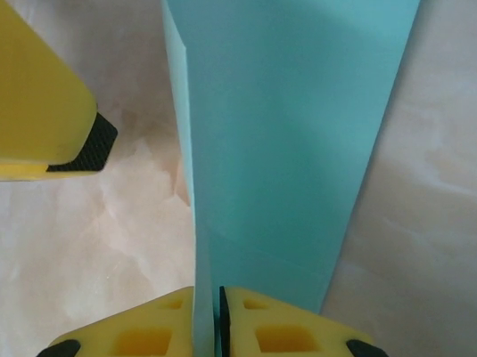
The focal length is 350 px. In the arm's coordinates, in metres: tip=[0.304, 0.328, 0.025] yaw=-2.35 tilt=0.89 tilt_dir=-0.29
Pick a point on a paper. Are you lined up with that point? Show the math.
Paper: pixel (283, 132)
Going straight down, the gripper lands at: (236, 300)
Offset right in the picture ~ 0.019 m
Offset up in the picture ~ 0.049 m
Picture right, in the arm's axes = (cos(yaw), sin(yaw)) = (cos(-2.35), sin(-2.35)) = (-0.703, -0.711)
Picture up, in the arm's axes = (-sin(yaw), cos(yaw)) = (0.711, -0.703)
Move = offset right * picture right + offset up * picture up = 0.019 * (-0.703, -0.711) + 0.049 * (0.711, -0.703) = (0.021, -0.048) m
Target = tip + move = (0.304, 0.328) + (0.021, -0.048) = (0.325, 0.280) m
Length of the move = sqrt(0.021**2 + (-0.048)**2) = 0.052 m
Lined up (within 0.02 m)? 0.052 >= 0.02, so no
